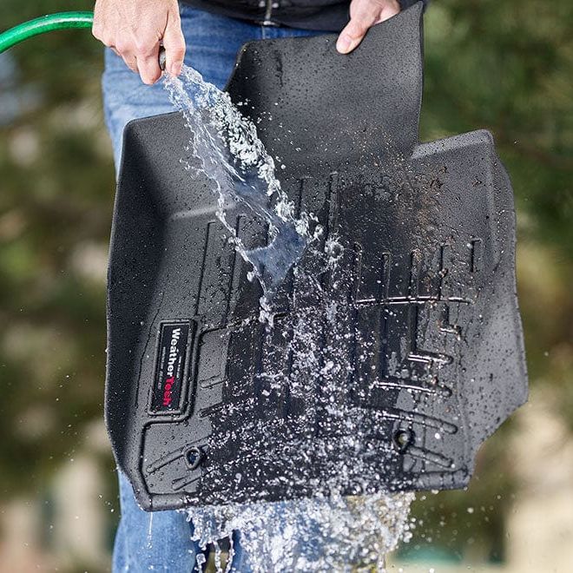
Guess how far the weathertech logo badge is from the lens. Answer in m.

about 2.12 metres

From where this photo was taken, how far away is point (477, 405) (m)?

about 1.95 metres

Estimate the distance between the camera and point (468, 235). Answer in m.

about 2.07 metres

What's the camera depth reading for point (342, 459) (m)?

about 1.98 metres

Find the depth of point (378, 135). Answer in m.

about 2.20 metres

Find the real distance, not the image one, between point (477, 405) and the weathertech logo badge at (170, 367). Answer in m.

about 0.43 metres

